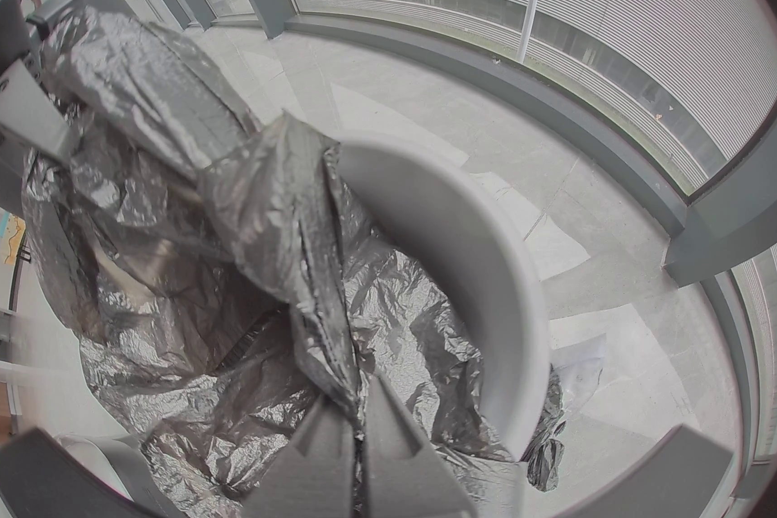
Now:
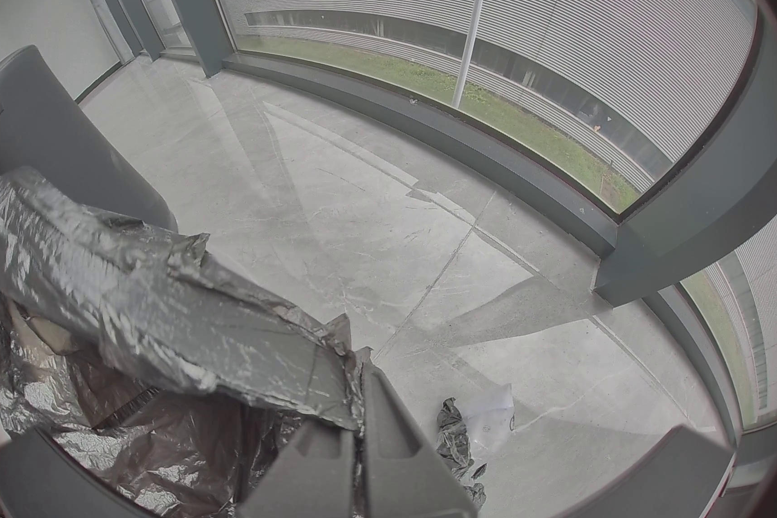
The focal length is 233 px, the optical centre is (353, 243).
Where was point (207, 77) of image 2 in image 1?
[269, 39]
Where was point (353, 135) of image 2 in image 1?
[435, 91]
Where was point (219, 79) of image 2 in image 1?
[283, 40]
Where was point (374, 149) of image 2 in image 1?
[459, 105]
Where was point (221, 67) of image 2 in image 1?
[283, 28]
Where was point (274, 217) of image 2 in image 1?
hidden
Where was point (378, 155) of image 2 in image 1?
[464, 111]
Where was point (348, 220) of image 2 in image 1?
hidden
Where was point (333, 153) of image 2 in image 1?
[418, 107]
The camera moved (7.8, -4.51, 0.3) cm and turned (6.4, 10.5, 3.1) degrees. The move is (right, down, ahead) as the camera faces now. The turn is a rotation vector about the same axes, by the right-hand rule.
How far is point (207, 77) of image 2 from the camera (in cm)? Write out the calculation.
In image 1: (269, 39)
Lens distortion: too large to triangulate
Depth ~ 79.2 cm
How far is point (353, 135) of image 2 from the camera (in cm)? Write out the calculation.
In image 1: (435, 91)
Lens distortion: too large to triangulate
Depth ~ 49.6 cm
